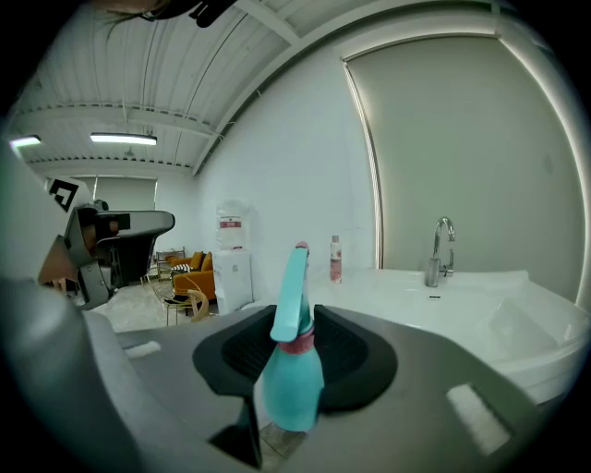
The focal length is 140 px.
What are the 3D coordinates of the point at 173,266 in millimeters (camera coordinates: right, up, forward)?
(-2771, -694, 2484)

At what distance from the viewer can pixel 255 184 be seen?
1252mm

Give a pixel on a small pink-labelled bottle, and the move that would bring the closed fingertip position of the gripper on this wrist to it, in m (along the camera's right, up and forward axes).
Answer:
(334, 259), offset (0.180, -0.052, 0.497)

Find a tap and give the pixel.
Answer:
(437, 241)

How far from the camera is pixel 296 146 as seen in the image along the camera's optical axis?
0.904 metres

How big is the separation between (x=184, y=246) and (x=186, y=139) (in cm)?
257.3

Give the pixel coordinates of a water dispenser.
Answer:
(231, 253)

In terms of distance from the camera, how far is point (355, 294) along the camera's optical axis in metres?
0.432

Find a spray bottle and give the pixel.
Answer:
(291, 379)

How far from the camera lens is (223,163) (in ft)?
6.189

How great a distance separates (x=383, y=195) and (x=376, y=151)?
0.925ft

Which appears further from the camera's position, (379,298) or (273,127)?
(273,127)

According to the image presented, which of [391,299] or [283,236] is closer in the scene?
[391,299]

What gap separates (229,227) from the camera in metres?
1.215

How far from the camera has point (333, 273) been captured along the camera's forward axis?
60.6 centimetres

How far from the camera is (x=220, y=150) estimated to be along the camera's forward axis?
6.743 ft

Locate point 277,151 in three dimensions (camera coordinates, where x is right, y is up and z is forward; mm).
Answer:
(-154, 693, 1040)

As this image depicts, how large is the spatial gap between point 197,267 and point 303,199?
2.700 metres

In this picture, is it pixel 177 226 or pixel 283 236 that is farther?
pixel 177 226

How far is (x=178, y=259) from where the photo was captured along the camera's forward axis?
2636 millimetres

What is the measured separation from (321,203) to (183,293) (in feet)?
6.145
